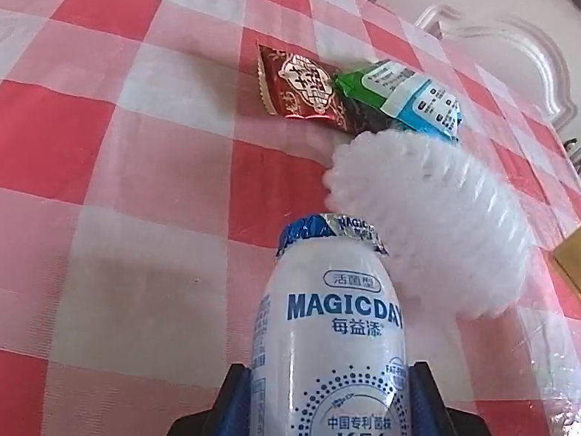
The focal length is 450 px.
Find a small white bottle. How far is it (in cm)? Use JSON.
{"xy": [329, 405], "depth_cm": 9.5}
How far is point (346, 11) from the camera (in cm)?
36.1
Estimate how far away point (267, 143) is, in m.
0.207
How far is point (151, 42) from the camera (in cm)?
20.4
